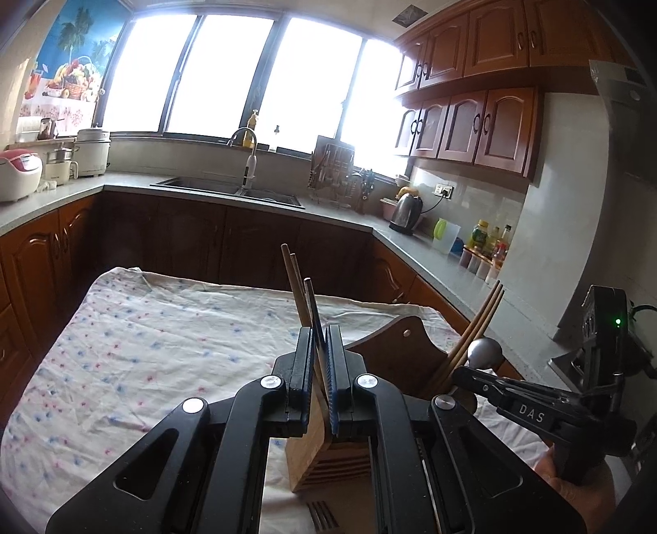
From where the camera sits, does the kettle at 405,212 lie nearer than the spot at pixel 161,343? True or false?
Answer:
False.
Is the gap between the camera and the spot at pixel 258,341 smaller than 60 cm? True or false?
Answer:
True.
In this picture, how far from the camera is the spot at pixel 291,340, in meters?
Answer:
0.40 m from the camera.
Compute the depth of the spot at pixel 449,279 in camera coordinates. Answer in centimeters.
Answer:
77 cm or so.
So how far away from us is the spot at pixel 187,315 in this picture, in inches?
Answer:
15 in.
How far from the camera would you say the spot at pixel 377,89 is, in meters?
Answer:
Somewhere near 1.59 m.
